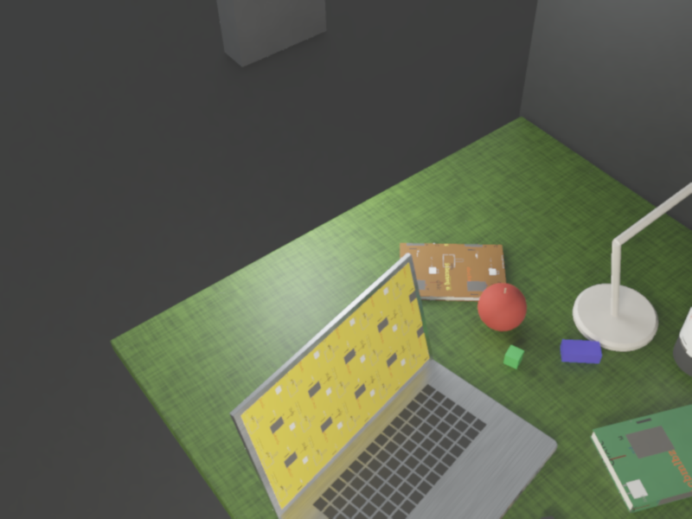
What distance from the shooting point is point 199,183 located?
2927 mm

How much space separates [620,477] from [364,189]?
1836 mm

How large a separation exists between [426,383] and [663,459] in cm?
35.6

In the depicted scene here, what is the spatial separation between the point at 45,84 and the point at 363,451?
8.776ft

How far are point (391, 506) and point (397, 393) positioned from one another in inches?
7.24

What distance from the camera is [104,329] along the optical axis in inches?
98.23

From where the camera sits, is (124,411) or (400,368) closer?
(400,368)

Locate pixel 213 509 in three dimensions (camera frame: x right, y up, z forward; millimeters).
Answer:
(-337, -633, 2097)

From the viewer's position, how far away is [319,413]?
3.735 ft

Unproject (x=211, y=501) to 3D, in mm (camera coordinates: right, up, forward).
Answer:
(-344, -618, 2112)

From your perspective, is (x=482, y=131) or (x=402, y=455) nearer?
(x=402, y=455)

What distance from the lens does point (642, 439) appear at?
3.934 feet

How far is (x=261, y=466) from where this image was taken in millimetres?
1082

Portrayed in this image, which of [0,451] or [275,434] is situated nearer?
[275,434]

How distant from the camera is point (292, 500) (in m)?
1.154

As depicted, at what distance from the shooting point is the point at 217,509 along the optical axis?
209.7 centimetres

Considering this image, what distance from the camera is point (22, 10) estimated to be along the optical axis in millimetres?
3744

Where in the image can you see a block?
[580, 351]

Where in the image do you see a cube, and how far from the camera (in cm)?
(513,356), 130.1 cm
